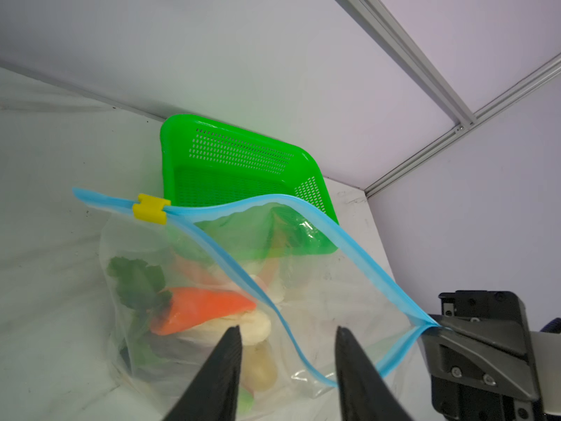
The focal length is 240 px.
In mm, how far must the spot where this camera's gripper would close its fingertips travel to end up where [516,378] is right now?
177

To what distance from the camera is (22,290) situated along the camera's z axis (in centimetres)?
29.7

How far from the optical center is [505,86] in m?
0.61

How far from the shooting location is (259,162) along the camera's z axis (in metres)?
0.58

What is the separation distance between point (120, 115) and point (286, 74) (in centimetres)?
33.7

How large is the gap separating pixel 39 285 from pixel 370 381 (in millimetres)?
406

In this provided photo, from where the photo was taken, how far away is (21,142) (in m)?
0.36

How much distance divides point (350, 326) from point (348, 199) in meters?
0.57

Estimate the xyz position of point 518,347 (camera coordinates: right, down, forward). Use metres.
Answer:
(0.170, 0.091, 0.164)

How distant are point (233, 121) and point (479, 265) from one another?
2.506ft

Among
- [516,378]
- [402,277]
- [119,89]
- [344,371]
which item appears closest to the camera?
[344,371]

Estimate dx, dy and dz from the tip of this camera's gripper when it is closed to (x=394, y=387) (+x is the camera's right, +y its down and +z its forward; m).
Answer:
(0.273, 0.348, 0.470)

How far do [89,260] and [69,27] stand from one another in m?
0.35

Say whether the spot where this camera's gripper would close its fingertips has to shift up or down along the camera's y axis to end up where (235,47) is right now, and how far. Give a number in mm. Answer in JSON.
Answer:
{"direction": "up", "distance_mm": 332}

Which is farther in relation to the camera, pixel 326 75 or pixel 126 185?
pixel 326 75

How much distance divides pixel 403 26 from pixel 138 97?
1.783 ft

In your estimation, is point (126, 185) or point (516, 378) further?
point (126, 185)

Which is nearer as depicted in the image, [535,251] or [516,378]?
[516,378]

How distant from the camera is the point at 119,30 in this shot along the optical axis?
15.64 inches

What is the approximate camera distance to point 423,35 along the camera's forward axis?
0.46 meters

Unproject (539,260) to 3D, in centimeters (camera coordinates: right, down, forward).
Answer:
(63.9, 11.5, 55.9)

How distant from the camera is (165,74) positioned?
46.4 cm

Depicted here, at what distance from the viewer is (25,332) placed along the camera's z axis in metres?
0.28

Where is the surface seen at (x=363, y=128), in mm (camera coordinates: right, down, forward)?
(238, -218, 662)

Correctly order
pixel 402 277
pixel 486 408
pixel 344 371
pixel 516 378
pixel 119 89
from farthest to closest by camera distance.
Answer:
pixel 402 277, pixel 119 89, pixel 486 408, pixel 516 378, pixel 344 371

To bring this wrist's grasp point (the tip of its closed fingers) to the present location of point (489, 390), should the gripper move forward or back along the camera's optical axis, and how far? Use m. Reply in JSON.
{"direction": "forward", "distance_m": 0.076}

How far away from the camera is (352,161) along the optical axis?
77.9cm
